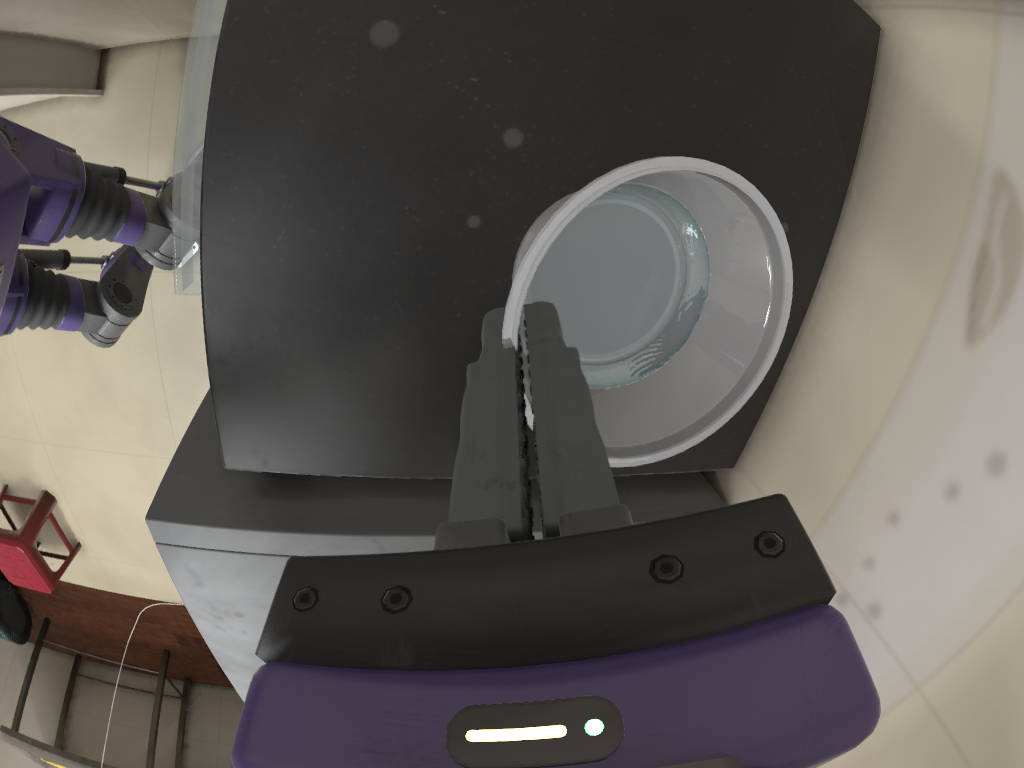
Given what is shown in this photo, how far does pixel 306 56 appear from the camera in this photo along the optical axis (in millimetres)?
148

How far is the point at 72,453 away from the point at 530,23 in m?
1.76

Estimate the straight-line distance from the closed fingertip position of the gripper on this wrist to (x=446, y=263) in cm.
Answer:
6.9

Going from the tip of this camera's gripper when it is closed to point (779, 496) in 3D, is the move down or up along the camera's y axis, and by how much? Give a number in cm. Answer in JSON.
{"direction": "down", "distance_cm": 3.8}

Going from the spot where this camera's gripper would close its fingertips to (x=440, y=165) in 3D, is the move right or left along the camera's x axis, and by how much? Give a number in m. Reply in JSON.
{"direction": "left", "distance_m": 0.036}

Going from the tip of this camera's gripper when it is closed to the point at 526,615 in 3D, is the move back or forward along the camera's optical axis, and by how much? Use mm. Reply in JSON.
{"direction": "back", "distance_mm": 114}

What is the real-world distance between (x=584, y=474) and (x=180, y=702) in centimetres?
307.1

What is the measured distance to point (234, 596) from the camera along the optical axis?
268 millimetres

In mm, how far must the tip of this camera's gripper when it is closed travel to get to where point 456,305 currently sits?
70

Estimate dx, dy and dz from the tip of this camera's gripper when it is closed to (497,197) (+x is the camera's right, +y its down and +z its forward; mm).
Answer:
(-11, -66, 37)

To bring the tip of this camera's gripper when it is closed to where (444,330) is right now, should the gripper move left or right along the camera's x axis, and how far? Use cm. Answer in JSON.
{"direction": "left", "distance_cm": 3.8}

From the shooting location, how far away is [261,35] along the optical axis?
0.14 metres

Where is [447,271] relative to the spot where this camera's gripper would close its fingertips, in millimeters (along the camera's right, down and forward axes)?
(-35, -33, 49)

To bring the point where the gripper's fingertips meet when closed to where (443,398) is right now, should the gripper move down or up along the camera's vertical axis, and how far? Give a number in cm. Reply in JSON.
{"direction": "down", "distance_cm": 2.9}

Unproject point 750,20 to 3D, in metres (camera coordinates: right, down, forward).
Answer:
(0.134, -0.204, 0.175)

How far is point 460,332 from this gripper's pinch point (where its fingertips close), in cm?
7.4

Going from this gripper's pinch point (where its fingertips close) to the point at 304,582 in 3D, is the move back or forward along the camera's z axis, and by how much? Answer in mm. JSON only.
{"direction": "back", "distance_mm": 105}

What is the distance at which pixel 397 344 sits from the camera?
0.751 feet

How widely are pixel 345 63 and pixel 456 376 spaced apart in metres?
0.17

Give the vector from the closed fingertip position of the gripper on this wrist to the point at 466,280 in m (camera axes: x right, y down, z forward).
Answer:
(-0.026, -0.030, 0.054)
